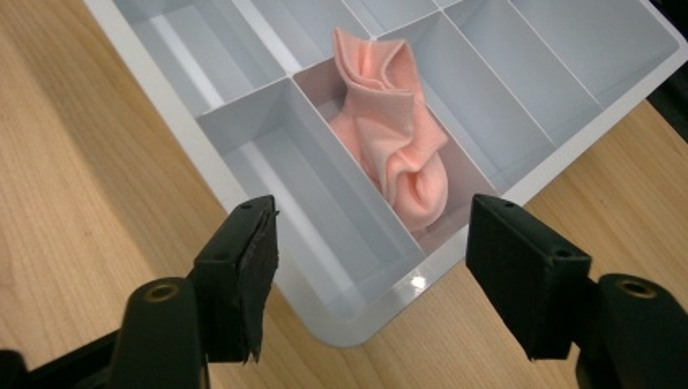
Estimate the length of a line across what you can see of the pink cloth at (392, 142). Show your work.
Physical span: about 11.0 cm
Edges: (349, 34), (426, 225)
Span in the image = sqrt((426 - 349)^2 + (225 - 34)^2) = 206 px
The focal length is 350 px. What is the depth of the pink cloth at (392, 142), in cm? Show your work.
Distance = focal length * physical span / span in the image = 350 * 11.0 / 206 = 18.7 cm
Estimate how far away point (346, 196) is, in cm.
20.7
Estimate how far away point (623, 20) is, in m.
0.251
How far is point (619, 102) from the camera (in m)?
0.198
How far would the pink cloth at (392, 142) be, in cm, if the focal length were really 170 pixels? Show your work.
Distance = focal length * physical span / span in the image = 170 * 11.0 / 206 = 9.1 cm
